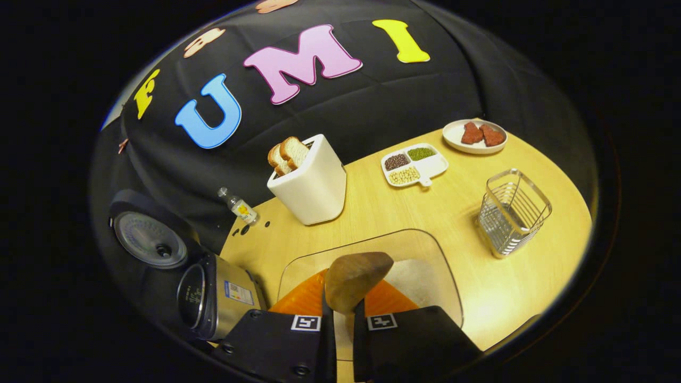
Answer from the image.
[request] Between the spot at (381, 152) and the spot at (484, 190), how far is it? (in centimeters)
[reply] 36
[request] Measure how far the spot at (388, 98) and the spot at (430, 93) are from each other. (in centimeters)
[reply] 21
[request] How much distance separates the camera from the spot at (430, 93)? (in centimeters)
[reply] 51
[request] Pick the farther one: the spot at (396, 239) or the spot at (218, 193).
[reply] spot at (218, 193)
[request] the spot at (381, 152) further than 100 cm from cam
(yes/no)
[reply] No.
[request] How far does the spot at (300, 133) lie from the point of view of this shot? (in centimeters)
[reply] 55
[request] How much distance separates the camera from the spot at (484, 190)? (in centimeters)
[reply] 25
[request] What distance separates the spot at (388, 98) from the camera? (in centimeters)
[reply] 51
